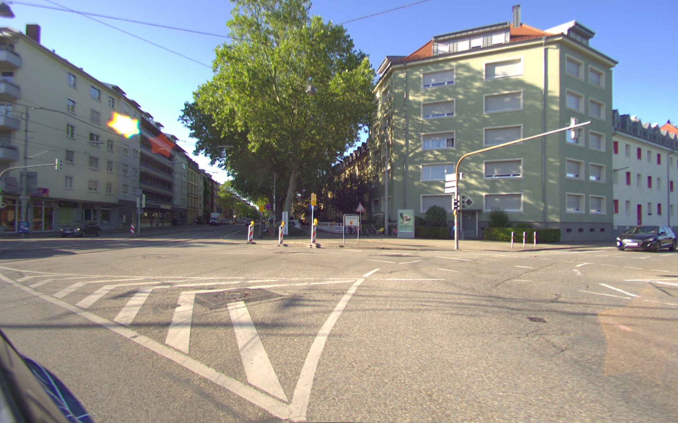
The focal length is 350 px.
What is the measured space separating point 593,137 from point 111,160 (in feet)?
176

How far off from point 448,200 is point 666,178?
2949 cm

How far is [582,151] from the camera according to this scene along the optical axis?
1209 inches

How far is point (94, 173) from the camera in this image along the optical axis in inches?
1661

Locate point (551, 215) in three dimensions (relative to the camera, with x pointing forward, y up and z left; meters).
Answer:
(29.27, -0.40, -18.05)

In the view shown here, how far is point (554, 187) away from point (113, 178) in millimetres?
49872

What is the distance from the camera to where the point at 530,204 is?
98.1ft

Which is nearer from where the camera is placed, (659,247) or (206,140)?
(659,247)

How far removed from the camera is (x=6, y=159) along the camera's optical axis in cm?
3147

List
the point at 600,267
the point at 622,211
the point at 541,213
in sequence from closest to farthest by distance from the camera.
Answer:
the point at 600,267 < the point at 541,213 < the point at 622,211

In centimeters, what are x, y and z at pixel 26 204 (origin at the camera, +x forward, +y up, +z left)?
(2945, 48, 2567)

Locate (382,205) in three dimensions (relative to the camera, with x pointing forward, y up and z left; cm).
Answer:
(3891, 54, -534)

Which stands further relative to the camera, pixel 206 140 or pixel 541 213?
pixel 206 140

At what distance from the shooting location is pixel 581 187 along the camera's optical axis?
30.5 meters

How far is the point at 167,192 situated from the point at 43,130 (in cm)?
3970

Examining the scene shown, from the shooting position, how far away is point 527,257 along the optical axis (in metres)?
12.0

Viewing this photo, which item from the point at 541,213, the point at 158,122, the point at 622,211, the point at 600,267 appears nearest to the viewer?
the point at 600,267

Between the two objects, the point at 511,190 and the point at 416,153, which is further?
the point at 416,153

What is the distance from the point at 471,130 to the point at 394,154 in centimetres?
732

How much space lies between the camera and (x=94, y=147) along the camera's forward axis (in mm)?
41857

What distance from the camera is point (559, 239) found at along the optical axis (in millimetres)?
28713

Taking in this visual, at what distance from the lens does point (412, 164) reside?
34.1m

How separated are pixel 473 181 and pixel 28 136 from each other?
1513 inches
